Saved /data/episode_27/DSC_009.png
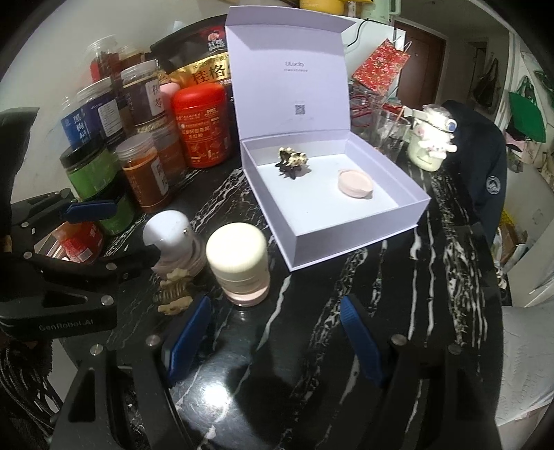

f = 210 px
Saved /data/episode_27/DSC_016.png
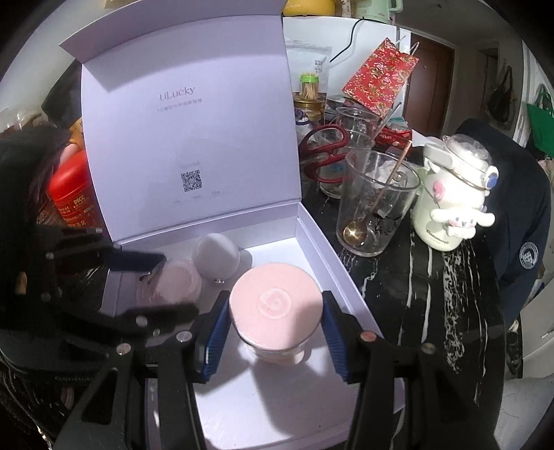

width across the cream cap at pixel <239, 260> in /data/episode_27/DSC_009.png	5.1 centimetres
